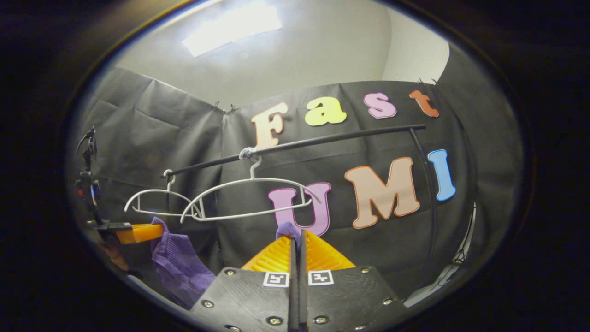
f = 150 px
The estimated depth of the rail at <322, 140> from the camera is 0.349 m.
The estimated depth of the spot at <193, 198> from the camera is 0.613 m.
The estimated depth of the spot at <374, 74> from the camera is 0.854 m.
